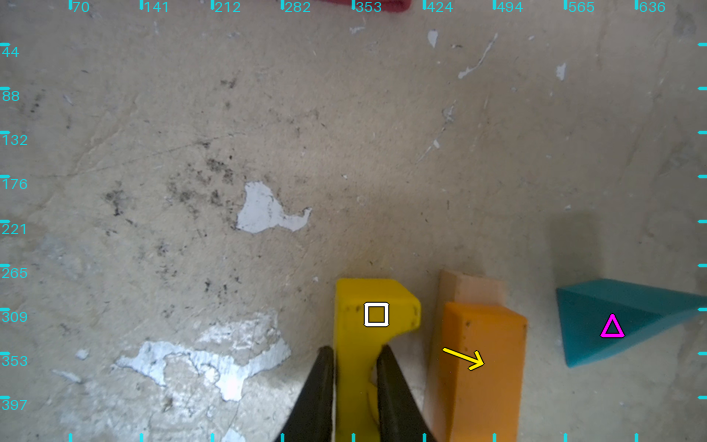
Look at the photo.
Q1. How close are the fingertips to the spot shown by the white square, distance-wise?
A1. 2.4 centimeters

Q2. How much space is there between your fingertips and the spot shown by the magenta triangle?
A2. 11.3 centimeters

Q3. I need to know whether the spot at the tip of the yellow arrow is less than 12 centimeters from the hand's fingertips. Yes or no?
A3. yes

